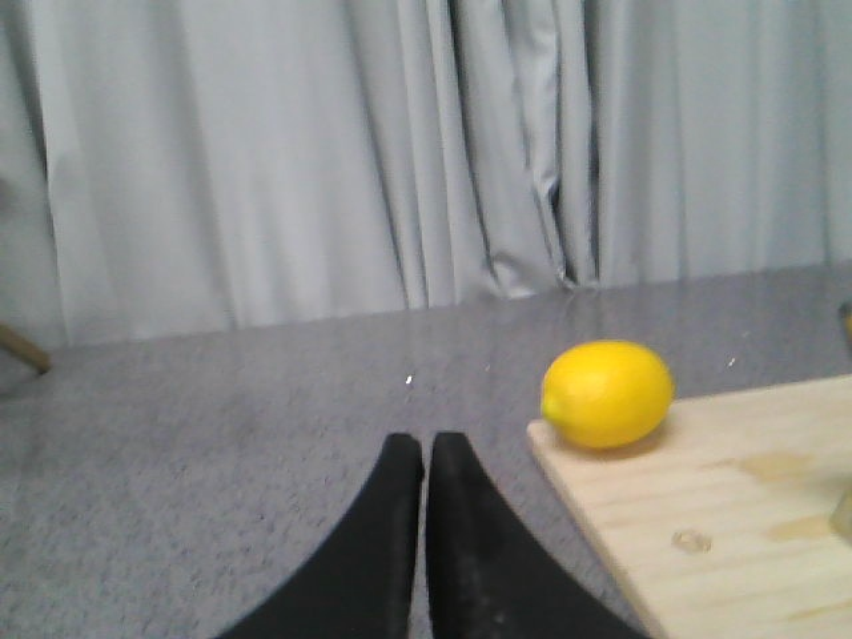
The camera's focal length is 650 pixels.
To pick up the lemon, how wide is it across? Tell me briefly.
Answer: It's about 0.077 m across.
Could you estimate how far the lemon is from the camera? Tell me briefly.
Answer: Its depth is about 0.378 m.
